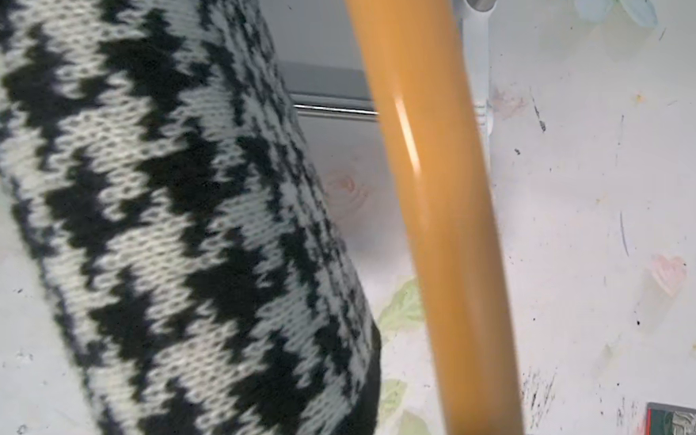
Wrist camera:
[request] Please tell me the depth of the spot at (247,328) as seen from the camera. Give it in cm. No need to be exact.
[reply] approximately 11 centimetres
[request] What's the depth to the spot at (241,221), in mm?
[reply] approximately 112 millimetres
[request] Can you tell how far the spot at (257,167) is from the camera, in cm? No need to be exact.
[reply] approximately 12 centimetres
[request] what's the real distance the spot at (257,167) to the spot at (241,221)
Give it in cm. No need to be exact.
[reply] approximately 1 centimetre
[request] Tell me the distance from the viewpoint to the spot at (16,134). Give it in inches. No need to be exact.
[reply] approximately 4 inches
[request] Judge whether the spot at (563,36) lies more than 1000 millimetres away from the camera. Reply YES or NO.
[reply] NO
